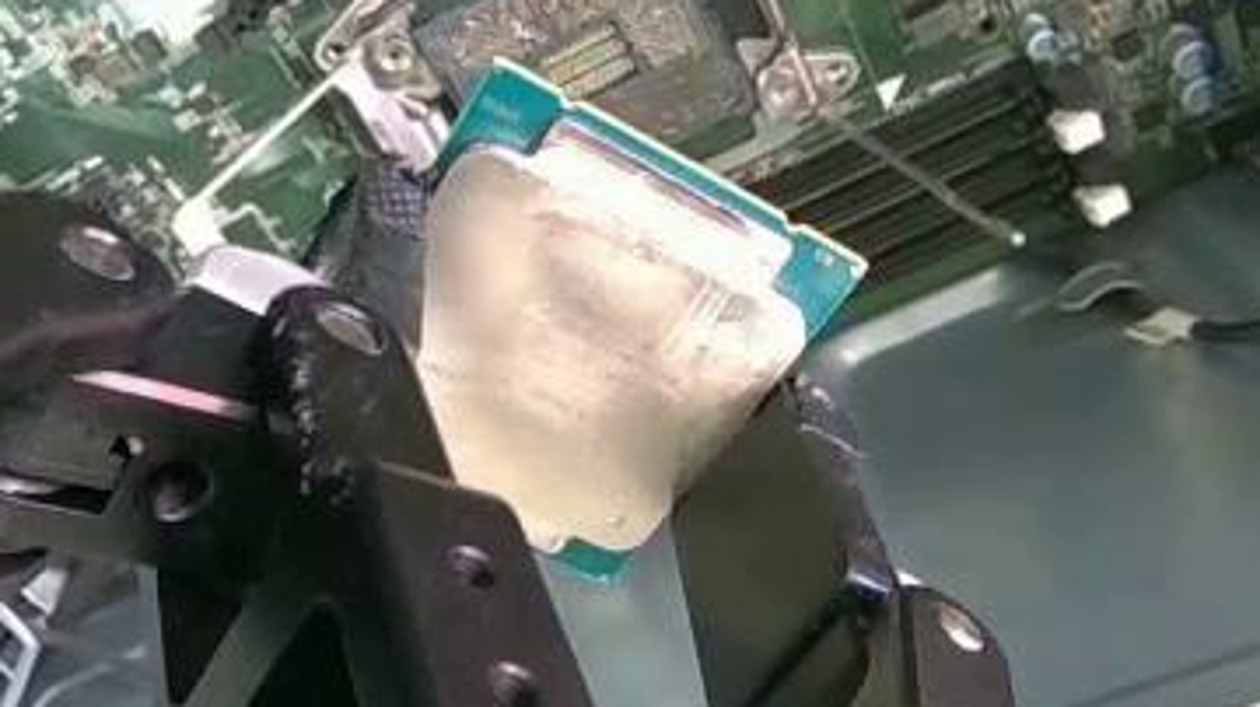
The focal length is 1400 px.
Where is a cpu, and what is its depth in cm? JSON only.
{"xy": [600, 327], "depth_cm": 14.5}
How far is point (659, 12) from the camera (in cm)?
29.3
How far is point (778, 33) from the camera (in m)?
0.294
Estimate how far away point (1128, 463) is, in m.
0.270
